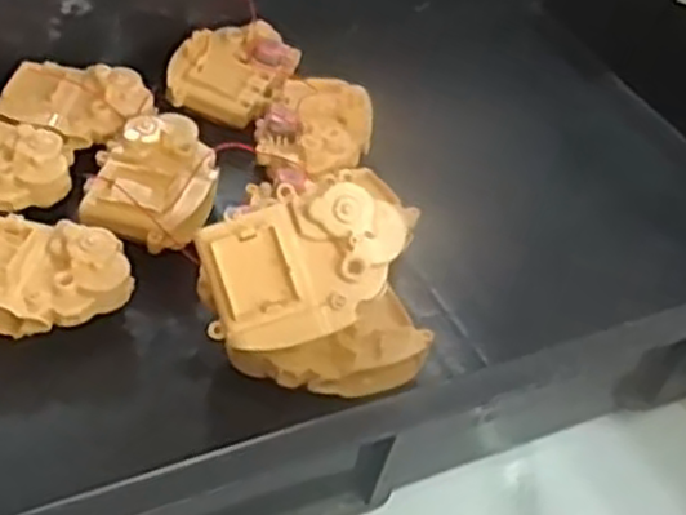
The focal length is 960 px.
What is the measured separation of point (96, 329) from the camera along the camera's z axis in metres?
0.520

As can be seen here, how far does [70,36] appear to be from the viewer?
2.222 feet

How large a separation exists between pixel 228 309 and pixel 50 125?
220 mm

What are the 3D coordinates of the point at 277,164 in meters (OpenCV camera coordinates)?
(-0.042, -0.058, 0.606)

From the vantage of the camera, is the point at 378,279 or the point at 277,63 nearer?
the point at 378,279

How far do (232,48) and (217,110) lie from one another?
0.055 meters

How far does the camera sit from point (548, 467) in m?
0.511

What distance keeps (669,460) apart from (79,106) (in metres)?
0.409

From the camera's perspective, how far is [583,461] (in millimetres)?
517

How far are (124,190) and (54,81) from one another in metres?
0.111

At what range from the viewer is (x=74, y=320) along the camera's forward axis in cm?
49.3

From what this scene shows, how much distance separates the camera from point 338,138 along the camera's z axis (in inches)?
24.32

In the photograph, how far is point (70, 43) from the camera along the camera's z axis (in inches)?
26.77

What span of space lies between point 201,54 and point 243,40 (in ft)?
0.111

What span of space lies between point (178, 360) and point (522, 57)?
1.359ft

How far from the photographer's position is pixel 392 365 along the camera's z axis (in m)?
0.492

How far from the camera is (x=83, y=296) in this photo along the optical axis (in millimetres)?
495

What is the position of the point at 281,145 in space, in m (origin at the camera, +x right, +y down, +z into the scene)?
(-0.040, -0.071, 0.611)

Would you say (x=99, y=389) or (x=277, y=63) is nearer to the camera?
(x=99, y=389)

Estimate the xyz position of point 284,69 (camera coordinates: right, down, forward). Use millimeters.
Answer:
(-43, -133, 680)
